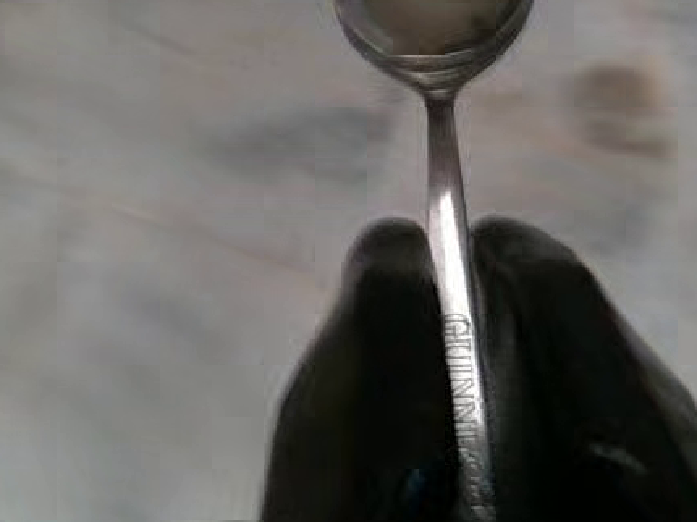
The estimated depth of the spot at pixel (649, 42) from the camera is 71.5 centimeters.
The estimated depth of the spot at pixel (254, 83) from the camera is 75.0 centimeters.
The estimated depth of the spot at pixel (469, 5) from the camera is 11.0 centimeters.
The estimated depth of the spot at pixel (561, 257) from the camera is 8.2 centimeters.
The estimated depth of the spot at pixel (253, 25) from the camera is 76.2 centimeters.
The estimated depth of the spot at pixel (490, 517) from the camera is 6.5 centimeters.
